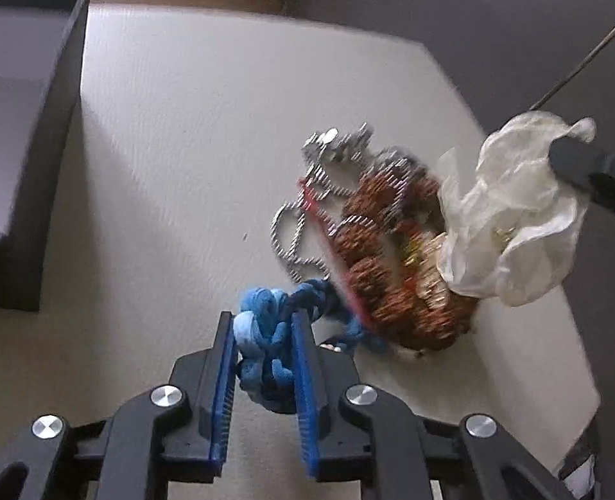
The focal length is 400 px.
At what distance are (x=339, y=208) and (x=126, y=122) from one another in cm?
11.8

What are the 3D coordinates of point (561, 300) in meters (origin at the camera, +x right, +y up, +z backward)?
(0.207, -0.044, -0.271)

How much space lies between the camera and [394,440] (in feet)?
0.226

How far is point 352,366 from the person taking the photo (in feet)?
0.318

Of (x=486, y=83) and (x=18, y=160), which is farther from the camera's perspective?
(x=486, y=83)

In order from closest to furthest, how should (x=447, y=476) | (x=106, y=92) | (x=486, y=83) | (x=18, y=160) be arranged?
(x=447, y=476) < (x=18, y=160) < (x=106, y=92) < (x=486, y=83)

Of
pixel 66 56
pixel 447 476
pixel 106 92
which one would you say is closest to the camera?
pixel 447 476

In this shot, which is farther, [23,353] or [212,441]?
[23,353]

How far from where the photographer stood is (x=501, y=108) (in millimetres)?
614

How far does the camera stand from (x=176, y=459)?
0.214 ft

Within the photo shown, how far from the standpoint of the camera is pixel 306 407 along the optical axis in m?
0.081

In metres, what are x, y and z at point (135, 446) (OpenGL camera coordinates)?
(-0.031, -0.037, -0.061)

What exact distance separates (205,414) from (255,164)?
14.2 centimetres

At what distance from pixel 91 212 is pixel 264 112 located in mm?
113

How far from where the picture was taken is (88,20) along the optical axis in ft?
0.602

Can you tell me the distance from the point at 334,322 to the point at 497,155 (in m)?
0.101

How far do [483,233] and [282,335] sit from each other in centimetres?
8.9

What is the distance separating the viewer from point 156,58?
195 mm

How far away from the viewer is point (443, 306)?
0.172m

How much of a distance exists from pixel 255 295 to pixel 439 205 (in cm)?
13.3

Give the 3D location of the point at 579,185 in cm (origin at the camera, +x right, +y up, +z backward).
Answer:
(10.4, 2.2, -12.2)

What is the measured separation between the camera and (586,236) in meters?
0.523

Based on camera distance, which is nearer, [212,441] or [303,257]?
[212,441]
